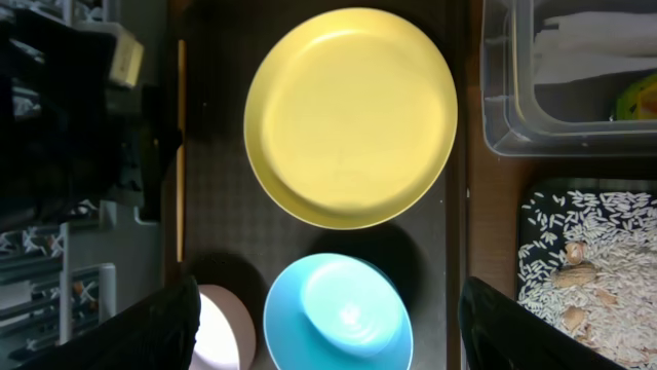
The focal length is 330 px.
**Question:** I'd like the distance from the camera to the tissue seen at x=596, y=41.
[a] 8.3 inches
[b] 2.5 inches
[c] 4.5 inches
[d] 15.2 inches
**Answer:** a

**Question:** I'd like the distance from the camera to the spot at x=619, y=275.
[a] 8.9 inches
[b] 6.3 inches
[c] 4.5 inches
[d] 12.4 inches
**Answer:** a

**Question:** I'd like the distance from the camera to the wrapper seen at x=635, y=98.
[a] 8.2 inches
[b] 30.6 inches
[c] 15.9 inches
**Answer:** a

**Question:** I'd like the distance from the camera to the spot at x=292, y=187.
[a] 7.8 inches
[b] 12.2 inches
**Answer:** b

**Question:** I'd like the distance from the camera to the spot at x=133, y=167.
[a] 17.1 inches
[b] 9.4 inches
[c] 5.2 inches
[d] 2.9 inches
**Answer:** b

**Question:** I'd like the distance from the camera to the spot at x=546, y=272.
[a] 9.6 inches
[b] 4.6 inches
[c] 1.1 inches
[d] 2.2 inches
**Answer:** a

**Question:** What's the range from the camera to the spot at x=517, y=151?
[a] 84.6 inches
[b] 41.3 inches
[c] 9.8 inches
[d] 20.1 inches
**Answer:** c

